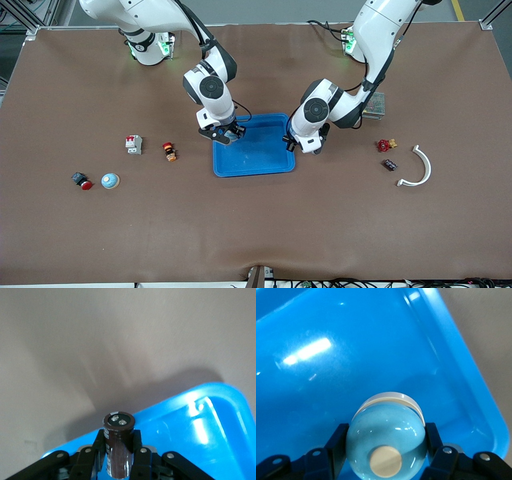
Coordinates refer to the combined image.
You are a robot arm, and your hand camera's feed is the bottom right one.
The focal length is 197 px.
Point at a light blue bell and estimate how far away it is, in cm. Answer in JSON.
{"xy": [387, 440], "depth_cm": 11.9}
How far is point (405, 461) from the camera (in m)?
0.119
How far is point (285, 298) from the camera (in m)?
0.192
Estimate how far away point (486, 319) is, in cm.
19.8
